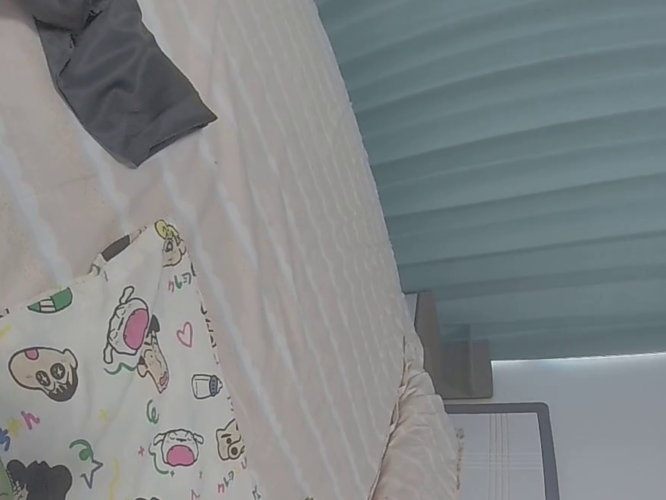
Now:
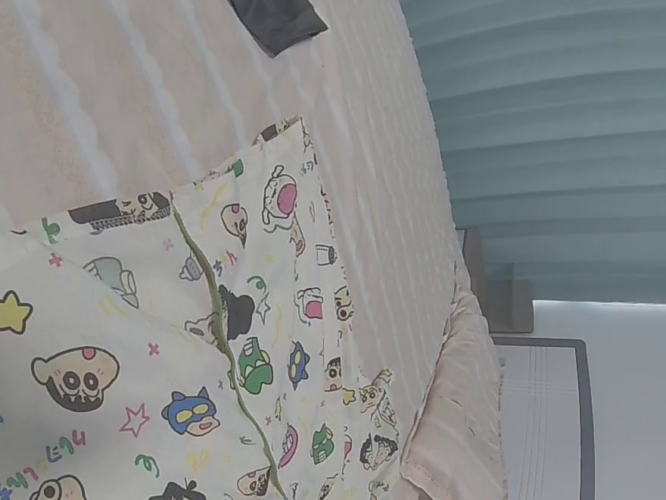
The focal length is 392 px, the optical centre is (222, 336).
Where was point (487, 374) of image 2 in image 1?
[442, 455]
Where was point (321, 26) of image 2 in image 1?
[207, 116]
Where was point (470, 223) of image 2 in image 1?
[423, 286]
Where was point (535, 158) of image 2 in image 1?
[488, 218]
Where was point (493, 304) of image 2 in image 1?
[448, 371]
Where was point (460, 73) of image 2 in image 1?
[407, 134]
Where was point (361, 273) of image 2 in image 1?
[266, 396]
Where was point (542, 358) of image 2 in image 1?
[502, 426]
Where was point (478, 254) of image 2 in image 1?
[433, 318]
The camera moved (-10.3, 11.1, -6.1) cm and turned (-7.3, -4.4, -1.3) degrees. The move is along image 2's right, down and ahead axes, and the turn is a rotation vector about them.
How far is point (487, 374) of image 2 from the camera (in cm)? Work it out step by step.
Same point in image 1: (442, 455)
Lens distortion: too large to triangulate
Estimated depth ≈ 102.8 cm
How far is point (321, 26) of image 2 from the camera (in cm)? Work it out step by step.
Same point in image 1: (207, 116)
Lens distortion: too large to triangulate
Estimated depth ≈ 38.7 cm
